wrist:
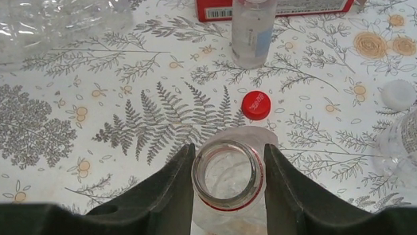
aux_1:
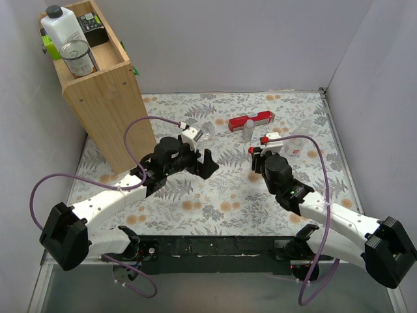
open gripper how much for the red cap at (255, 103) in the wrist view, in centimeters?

About 3.0 cm.

